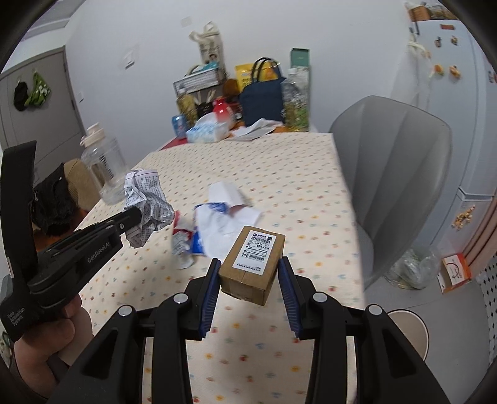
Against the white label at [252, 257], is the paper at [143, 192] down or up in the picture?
up
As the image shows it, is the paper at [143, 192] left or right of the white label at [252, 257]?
left
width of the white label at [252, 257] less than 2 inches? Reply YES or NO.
YES
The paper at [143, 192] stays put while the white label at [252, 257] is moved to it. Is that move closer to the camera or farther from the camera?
farther
